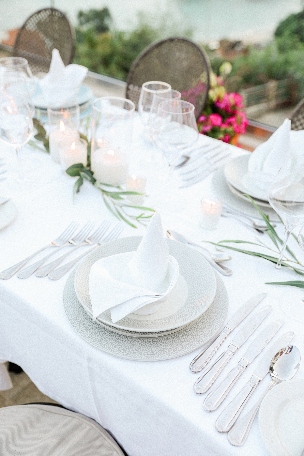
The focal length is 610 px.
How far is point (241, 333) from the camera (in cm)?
108.8
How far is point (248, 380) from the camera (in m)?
1.009
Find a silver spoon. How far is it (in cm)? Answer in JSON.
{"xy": [278, 375], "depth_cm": 101.9}
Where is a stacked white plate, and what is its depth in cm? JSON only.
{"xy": [177, 303], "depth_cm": 111.1}
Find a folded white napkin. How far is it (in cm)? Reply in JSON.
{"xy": [134, 277], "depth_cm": 109.7}
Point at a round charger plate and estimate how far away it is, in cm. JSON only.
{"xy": [147, 343], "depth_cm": 105.2}
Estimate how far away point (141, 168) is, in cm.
163.0
